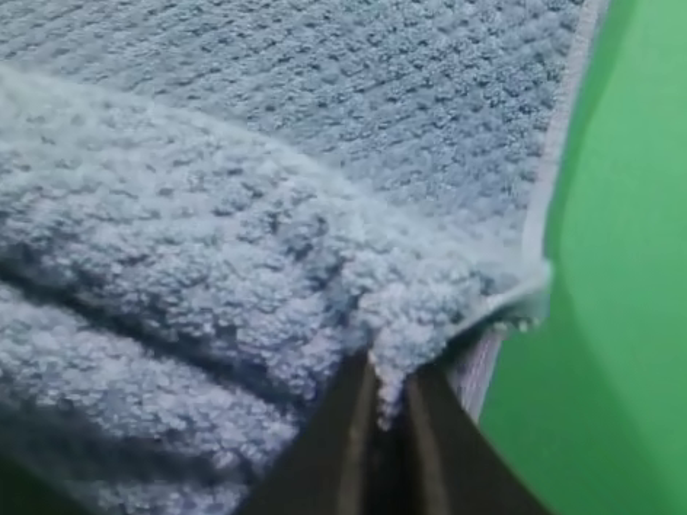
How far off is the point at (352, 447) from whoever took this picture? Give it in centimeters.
9.0
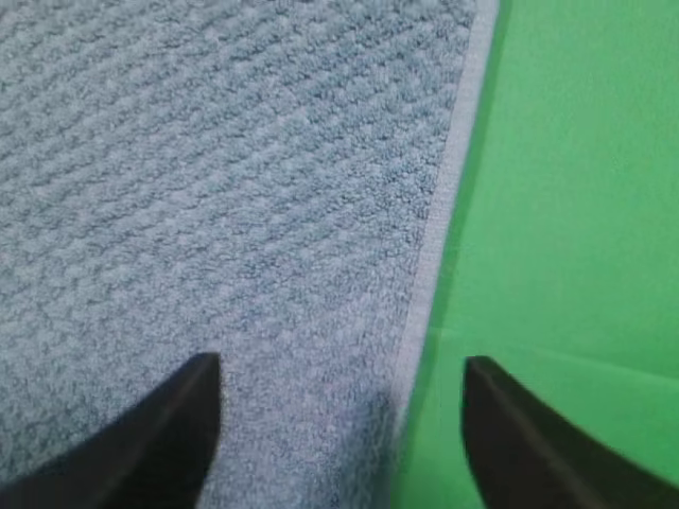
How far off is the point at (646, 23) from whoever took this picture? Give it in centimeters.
17.8
